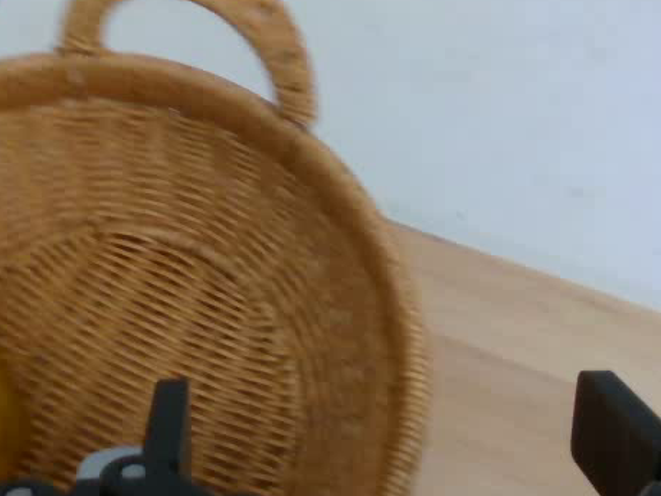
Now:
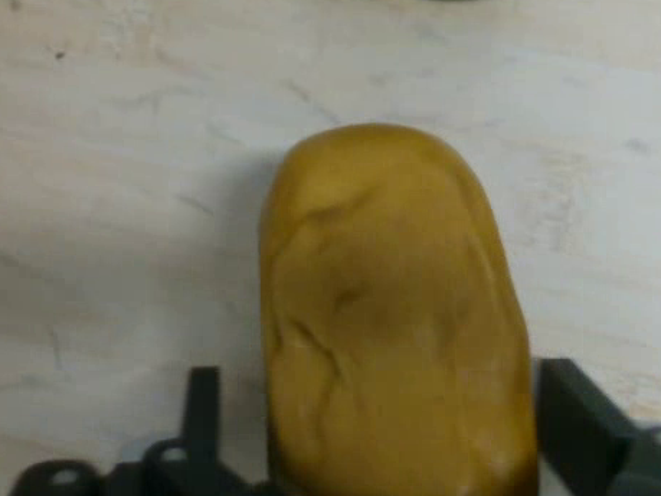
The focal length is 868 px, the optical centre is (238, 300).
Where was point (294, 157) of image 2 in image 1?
out of view
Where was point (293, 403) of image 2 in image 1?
out of view
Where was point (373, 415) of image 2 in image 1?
out of view
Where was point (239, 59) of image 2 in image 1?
out of view
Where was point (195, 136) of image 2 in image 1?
out of view
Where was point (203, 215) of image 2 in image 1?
out of view
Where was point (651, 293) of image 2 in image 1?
out of view
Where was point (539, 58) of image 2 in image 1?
out of view
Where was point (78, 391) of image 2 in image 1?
out of view
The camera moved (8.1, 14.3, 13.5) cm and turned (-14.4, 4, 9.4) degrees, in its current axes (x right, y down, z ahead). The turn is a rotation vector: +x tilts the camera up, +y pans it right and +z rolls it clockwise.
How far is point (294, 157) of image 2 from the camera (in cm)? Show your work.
Same point in image 1: out of view, so can't triangulate
Depth: about 18.5 cm
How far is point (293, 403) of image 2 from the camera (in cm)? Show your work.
Same point in image 1: out of view, so can't triangulate
Depth: about 16.6 cm
